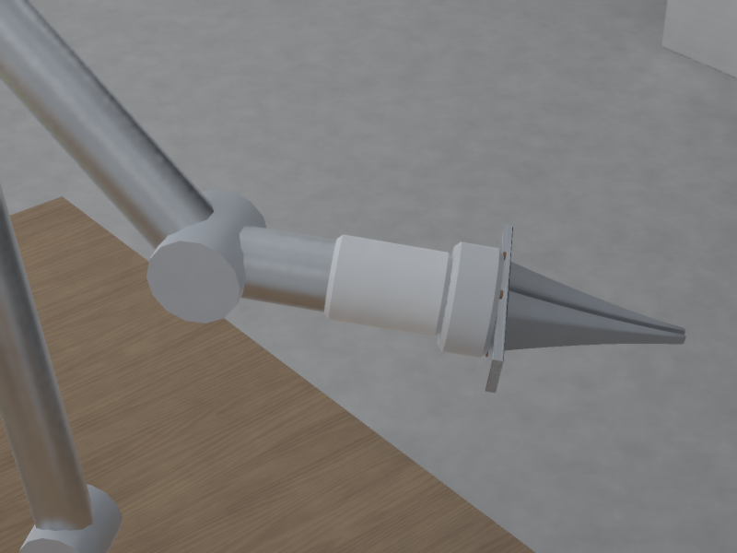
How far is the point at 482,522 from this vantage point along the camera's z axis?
1.220m

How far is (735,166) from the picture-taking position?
3135mm

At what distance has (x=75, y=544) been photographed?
101.5 centimetres

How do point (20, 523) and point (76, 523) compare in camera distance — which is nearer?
point (76, 523)

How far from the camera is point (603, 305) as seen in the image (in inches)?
33.64

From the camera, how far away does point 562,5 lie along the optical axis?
383.4cm

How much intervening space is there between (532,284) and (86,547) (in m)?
0.375

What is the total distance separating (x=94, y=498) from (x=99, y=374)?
1.112ft

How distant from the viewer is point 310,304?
844mm

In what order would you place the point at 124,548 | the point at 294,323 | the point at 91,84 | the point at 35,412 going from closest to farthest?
the point at 91,84
the point at 35,412
the point at 124,548
the point at 294,323

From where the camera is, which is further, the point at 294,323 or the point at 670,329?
the point at 294,323

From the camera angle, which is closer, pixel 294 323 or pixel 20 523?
pixel 20 523

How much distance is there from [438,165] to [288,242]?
90.62 inches

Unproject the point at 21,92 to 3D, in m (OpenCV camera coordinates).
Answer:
(-0.188, -0.100, 0.820)

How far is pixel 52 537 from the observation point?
1014 millimetres

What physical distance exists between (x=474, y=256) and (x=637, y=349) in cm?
180.4

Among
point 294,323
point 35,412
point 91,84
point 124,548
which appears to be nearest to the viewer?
point 91,84

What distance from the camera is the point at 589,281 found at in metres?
2.764

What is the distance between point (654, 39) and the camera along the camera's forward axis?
366.5 cm

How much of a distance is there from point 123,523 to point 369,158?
199.0 cm

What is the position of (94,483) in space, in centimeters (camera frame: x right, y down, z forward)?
(-22.7, 17.2, 125.4)

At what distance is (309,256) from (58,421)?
0.249 meters

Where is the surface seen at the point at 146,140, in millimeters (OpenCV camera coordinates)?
(-122, -75, 834)
